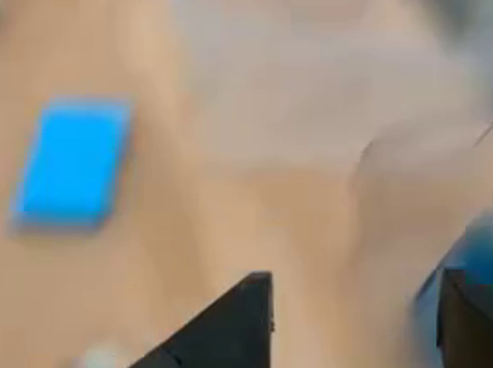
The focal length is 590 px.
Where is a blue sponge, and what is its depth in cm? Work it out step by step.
Pixel: (64, 197)
Endpoints: (31, 153), (118, 173)
Apparent size = √((118 − 31)² + (173 − 153)²) = 89 px
Real size ≈ 6.6 cm
Distance = focal length × real size / apparent size = 590 × 6.6 / 89 = 43.8 cm
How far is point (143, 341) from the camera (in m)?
0.38
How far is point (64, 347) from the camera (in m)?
0.37
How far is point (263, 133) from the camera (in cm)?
43.2
